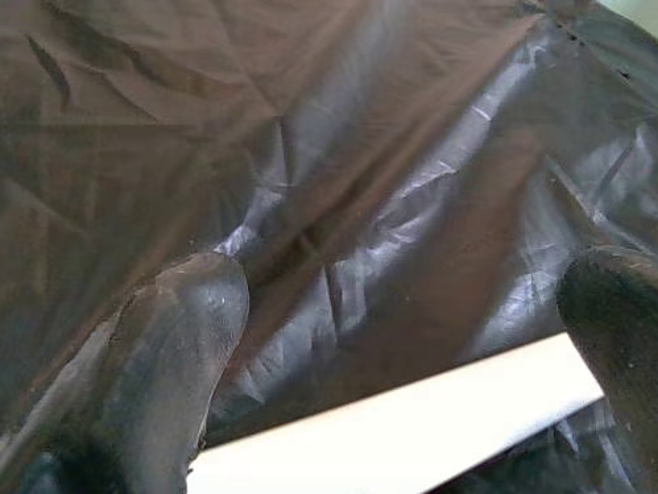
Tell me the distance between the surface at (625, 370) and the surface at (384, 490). 104 millimetres
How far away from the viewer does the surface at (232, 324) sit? 101 millimetres
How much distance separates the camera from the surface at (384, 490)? 162 millimetres
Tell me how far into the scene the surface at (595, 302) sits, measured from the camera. 89 millimetres
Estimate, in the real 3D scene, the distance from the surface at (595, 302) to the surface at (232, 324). 65 millimetres
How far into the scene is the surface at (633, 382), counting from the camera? 77 millimetres
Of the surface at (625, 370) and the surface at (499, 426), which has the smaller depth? The surface at (625, 370)
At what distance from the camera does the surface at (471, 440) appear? 179 millimetres
